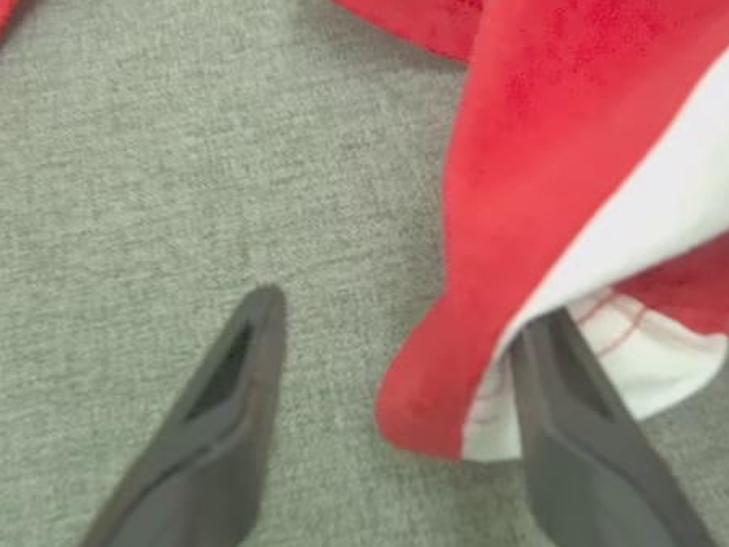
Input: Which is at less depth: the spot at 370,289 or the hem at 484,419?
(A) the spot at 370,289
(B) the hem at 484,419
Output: B
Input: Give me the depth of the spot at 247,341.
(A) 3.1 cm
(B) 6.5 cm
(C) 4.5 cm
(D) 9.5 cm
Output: D
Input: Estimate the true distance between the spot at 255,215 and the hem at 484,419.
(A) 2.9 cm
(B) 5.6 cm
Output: B
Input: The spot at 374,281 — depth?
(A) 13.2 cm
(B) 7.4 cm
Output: A
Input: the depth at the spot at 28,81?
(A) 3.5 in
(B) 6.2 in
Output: B
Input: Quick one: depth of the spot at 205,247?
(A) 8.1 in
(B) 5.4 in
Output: B
